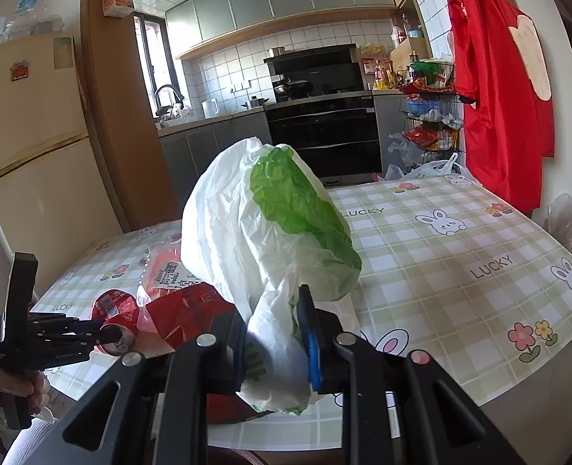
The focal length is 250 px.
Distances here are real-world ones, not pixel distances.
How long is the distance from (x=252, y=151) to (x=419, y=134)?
1550mm

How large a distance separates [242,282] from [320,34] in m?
2.74

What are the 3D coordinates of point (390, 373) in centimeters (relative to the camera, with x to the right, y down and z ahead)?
(3.5, 4.7, 6.7)

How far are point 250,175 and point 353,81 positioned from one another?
245.6 cm

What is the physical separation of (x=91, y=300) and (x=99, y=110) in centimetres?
75.1

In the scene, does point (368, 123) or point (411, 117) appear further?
point (368, 123)

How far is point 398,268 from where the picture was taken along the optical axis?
317 millimetres

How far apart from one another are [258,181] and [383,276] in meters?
0.25

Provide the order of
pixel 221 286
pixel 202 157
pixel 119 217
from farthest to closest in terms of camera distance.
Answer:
pixel 202 157 → pixel 119 217 → pixel 221 286

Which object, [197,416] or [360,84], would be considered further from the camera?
[360,84]

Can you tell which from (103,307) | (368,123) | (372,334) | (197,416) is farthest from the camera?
(368,123)

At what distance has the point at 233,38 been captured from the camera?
1902mm

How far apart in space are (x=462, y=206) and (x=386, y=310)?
343 millimetres

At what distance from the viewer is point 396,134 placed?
4.772ft

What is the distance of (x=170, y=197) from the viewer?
3.614 feet

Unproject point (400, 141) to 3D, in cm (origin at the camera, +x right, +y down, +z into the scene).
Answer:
(78.6, -61.3, 146.0)

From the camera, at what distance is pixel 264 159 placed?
0.13 metres

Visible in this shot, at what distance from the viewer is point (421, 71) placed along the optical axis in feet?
3.45

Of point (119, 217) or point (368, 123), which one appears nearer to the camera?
point (119, 217)

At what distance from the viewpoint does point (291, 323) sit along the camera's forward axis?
9.4 centimetres

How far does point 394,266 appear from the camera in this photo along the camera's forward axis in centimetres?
32.1

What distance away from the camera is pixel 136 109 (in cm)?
84.2

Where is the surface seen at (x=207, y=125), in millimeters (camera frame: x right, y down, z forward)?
(-564, -787, 1609)
